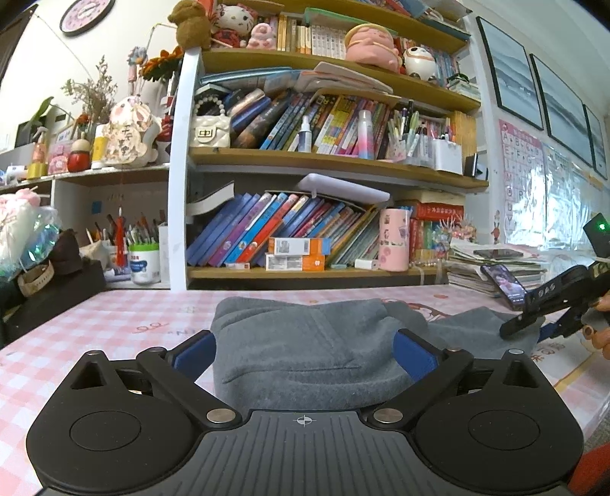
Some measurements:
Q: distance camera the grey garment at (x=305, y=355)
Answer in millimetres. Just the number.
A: 193
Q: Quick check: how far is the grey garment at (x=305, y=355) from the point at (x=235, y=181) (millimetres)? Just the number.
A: 683
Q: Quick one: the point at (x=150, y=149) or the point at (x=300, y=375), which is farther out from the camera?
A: point at (x=150, y=149)
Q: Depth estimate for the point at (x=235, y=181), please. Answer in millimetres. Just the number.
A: 774
